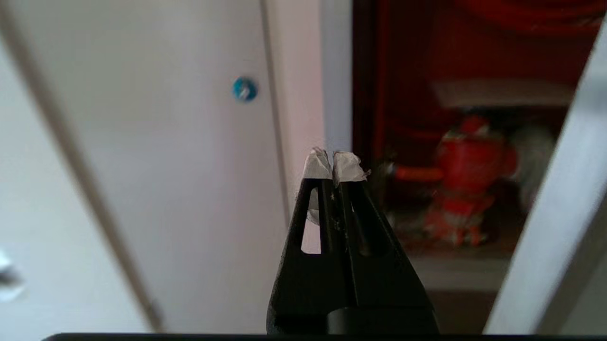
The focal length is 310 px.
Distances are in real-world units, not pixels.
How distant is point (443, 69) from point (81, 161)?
34.31 inches

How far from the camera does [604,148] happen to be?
11.7 centimetres

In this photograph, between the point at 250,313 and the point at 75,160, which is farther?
the point at 250,313

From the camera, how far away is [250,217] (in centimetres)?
80.2

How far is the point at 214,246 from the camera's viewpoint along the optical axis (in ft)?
2.88

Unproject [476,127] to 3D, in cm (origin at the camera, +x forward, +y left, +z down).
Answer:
(44.9, -25.6, -6.6)

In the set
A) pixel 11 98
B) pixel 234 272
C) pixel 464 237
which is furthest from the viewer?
pixel 234 272

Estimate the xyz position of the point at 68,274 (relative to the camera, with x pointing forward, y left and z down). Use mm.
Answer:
(1015, 800, 351)

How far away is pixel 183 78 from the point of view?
643 mm

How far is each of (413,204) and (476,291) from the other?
0.18 m

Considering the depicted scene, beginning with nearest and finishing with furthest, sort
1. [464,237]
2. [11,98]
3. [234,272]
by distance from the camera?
1. [464,237]
2. [11,98]
3. [234,272]

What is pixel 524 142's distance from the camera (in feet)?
1.45

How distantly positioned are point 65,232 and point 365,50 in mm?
996

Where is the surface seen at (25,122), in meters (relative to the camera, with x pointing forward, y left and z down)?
(0.722, 0.671, -0.117)

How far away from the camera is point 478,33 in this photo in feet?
1.52

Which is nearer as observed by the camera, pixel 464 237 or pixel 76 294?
pixel 464 237

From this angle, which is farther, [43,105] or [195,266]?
[195,266]

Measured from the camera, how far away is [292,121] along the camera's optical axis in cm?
62.5

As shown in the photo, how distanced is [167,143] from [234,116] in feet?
0.63

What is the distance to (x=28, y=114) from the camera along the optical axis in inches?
27.84

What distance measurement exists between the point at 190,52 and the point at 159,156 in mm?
275

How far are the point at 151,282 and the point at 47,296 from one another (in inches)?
18.26

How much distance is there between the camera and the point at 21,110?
2.312 ft
